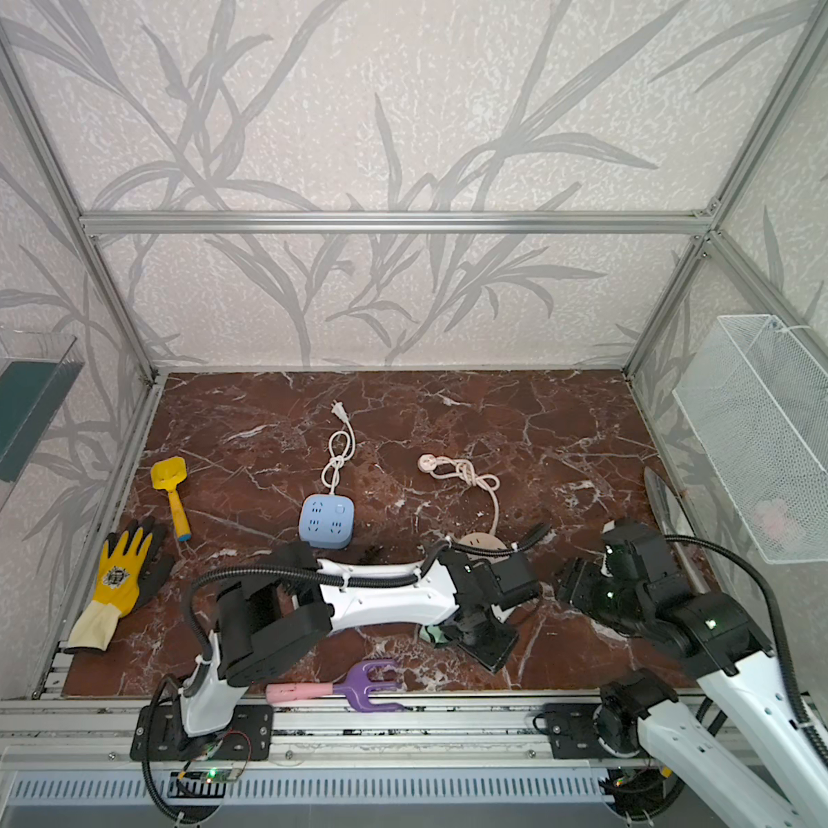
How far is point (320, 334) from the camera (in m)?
1.205
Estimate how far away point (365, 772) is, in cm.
72.3
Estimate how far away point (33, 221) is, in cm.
87.0
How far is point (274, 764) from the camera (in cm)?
73.1
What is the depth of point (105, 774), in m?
0.729
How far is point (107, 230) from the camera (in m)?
0.971
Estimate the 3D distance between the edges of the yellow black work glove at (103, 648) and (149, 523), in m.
0.216
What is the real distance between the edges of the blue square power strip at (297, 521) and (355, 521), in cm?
10.8
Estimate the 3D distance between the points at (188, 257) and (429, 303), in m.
0.525
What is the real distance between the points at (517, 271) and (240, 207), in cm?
58.1
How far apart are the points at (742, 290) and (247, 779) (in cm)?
111.3
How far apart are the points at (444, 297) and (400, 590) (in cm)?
75.7
